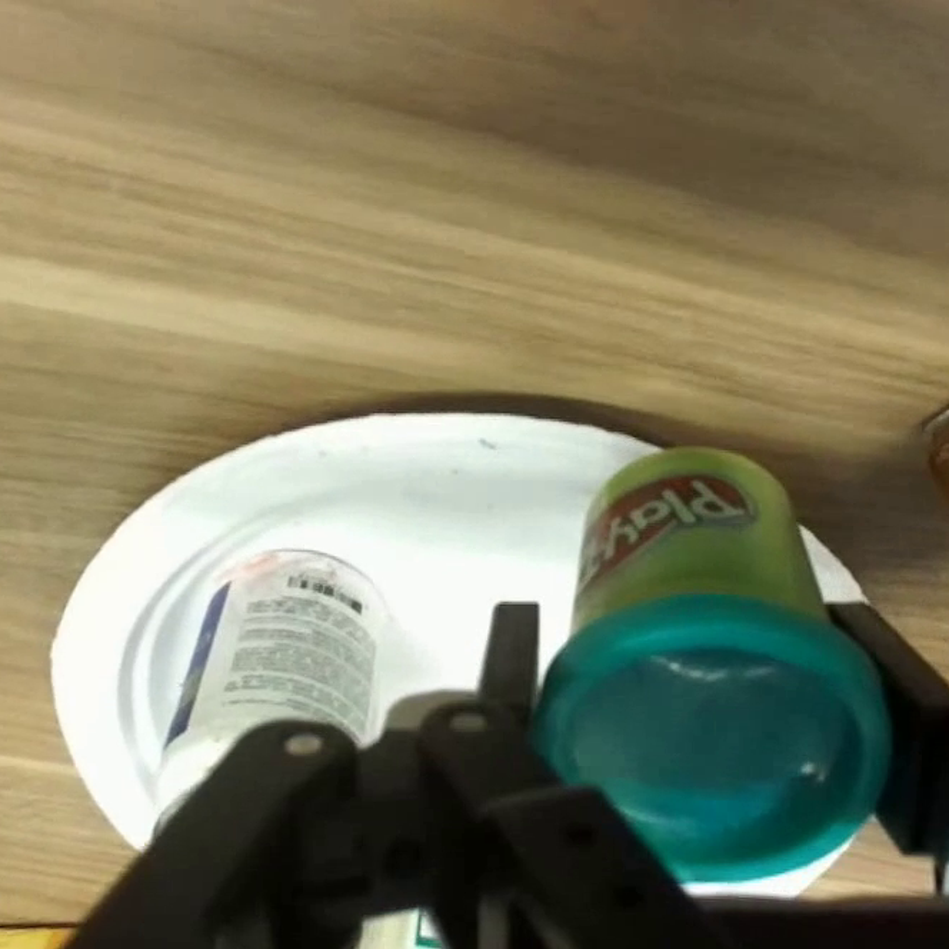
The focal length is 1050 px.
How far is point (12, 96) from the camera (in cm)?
20.5
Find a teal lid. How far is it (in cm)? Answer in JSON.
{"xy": [712, 712], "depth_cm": 14.7}
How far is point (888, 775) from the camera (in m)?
0.14
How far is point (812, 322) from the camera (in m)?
0.22
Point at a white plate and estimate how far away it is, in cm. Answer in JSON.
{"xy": [439, 498], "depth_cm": 24.8}
